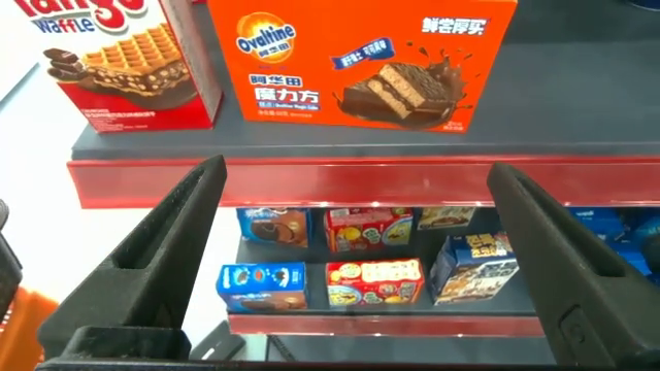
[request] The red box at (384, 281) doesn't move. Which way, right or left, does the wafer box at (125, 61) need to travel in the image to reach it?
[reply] right
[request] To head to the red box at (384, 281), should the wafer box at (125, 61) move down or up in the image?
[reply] down
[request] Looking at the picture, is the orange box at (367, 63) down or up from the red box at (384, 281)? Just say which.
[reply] up
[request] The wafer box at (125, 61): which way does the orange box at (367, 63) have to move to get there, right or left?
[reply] left
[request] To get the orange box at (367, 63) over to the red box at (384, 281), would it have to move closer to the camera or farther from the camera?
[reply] farther
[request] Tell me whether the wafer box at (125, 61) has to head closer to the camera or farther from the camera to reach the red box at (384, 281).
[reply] farther
